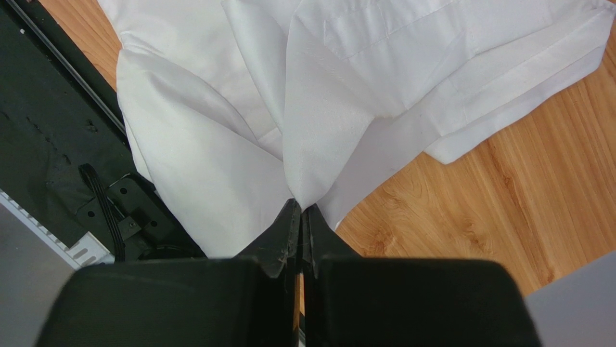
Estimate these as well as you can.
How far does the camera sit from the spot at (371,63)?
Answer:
Approx. 10.2 inches
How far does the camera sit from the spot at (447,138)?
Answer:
Approx. 11.1 inches
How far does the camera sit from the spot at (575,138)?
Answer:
Approx. 11.7 inches
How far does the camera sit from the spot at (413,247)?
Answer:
Approx. 12.9 inches
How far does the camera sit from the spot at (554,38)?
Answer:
Approx. 10.1 inches
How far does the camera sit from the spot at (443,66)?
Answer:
Approx. 10.4 inches
